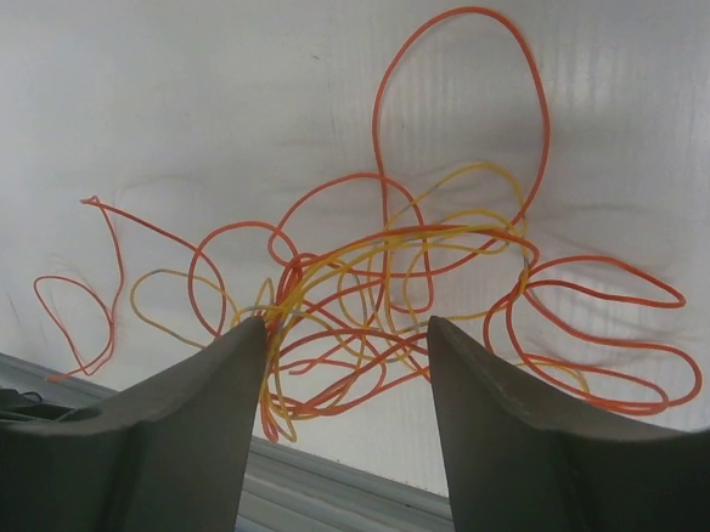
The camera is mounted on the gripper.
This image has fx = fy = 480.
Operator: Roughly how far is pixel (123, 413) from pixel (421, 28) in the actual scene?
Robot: Approximately 17.7 cm.
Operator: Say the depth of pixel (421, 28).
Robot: Approximately 19.1 cm.
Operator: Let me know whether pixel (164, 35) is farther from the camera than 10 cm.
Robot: Yes.
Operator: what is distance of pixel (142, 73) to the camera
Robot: Approximately 26.6 cm.
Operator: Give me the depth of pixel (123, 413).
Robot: Approximately 7.4 cm.
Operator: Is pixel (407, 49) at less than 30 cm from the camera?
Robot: Yes.
